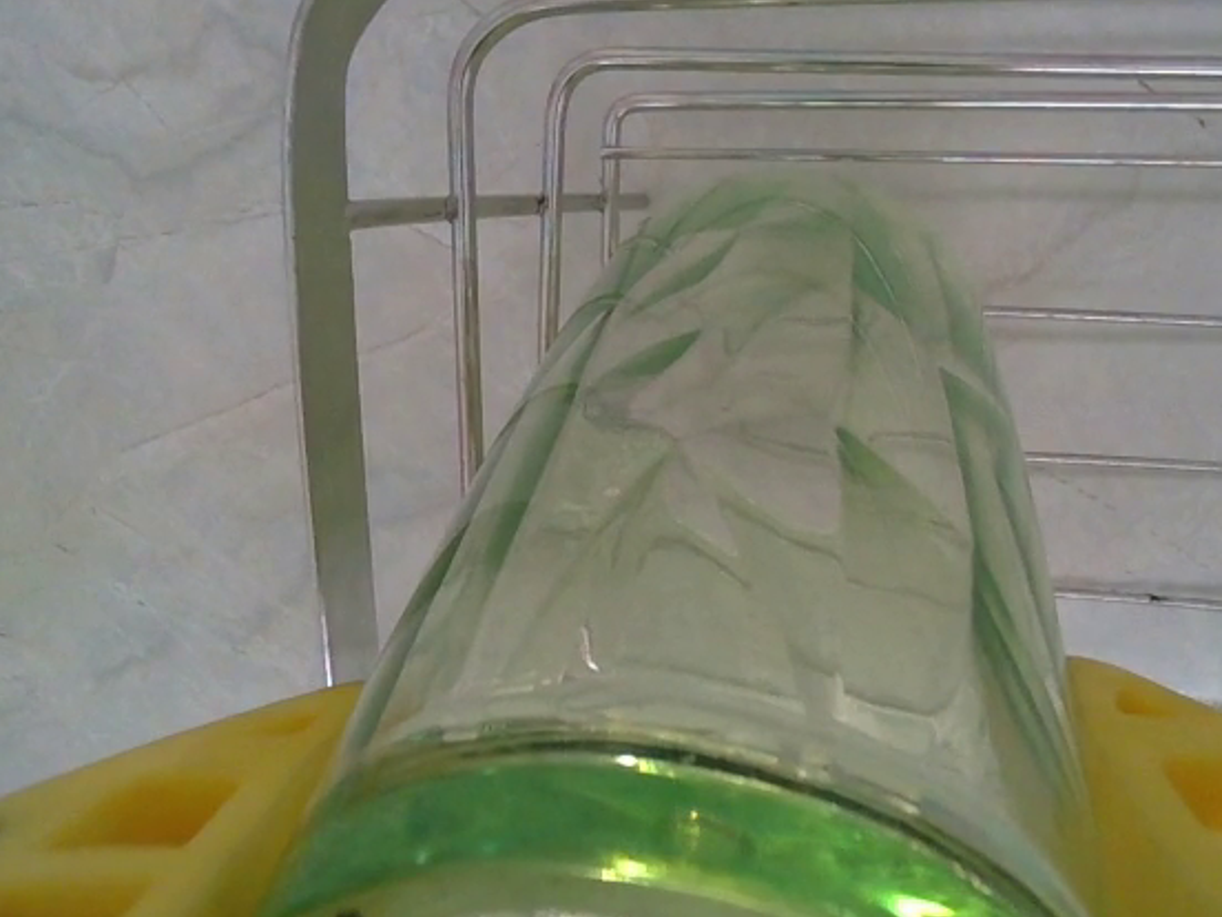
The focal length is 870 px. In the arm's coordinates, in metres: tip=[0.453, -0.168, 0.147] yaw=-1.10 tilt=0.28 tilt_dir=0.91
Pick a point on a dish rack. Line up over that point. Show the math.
Dish rack: at (784, 100)
Spot straight below the gripper: (751, 441)
Error right in the picture ≈ 0.008 m
Error up in the picture ≈ 0.079 m
Picture right, in the arm's axes = (cos(yaw), sin(yaw)) = (cos(-1.10), sin(-1.10)) = (0.454, -0.891)
Picture up, in the arm's axes = (-sin(yaw), cos(yaw)) = (0.891, 0.454)
Move = error right × picture right + error up × picture up = 0.008 × (0.454, -0.891) + 0.079 × (0.891, 0.454) = (0.074, 0.029) m
Target = tip + move = (0.453, -0.168) + (0.074, 0.029) = (0.527, -0.139) m
Distance to move = √(0.074² + 0.029²) = 0.079 m
Lined up before the move (within 0.02 m)? 0.079 ≥ 0.02, so no
